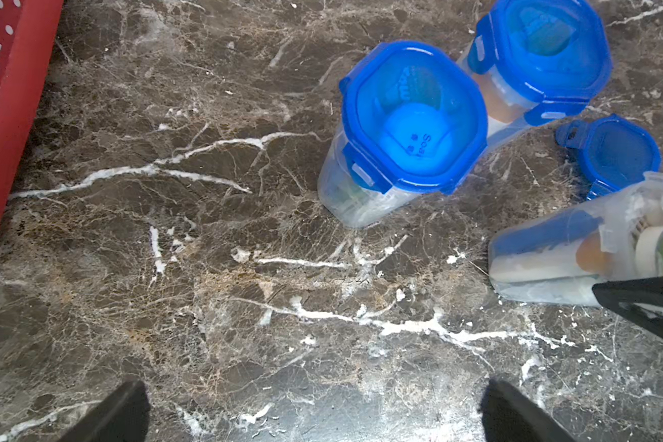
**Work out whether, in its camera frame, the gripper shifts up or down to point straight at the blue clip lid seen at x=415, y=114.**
up

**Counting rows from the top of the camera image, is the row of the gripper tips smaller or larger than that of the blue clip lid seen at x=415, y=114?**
larger

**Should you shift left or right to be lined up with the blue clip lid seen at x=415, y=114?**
right

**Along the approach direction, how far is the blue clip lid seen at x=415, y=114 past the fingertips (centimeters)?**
12.9 cm

